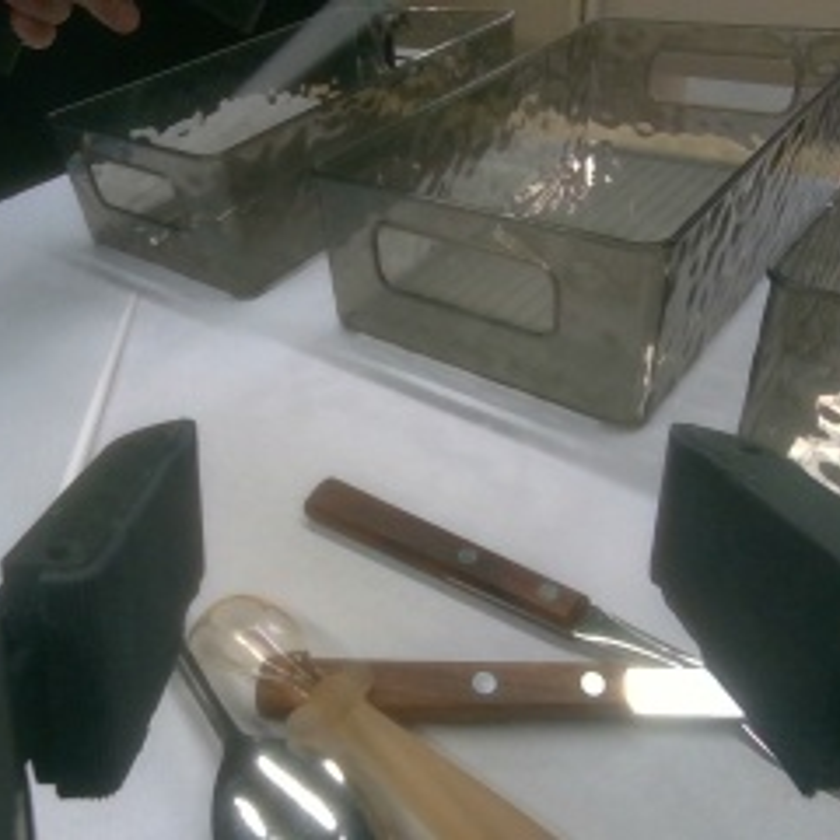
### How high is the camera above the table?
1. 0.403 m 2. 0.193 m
2.

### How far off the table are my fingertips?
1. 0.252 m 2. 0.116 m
2.

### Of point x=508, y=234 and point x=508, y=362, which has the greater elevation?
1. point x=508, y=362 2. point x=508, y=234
2.

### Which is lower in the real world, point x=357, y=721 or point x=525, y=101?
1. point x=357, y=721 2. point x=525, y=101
1.

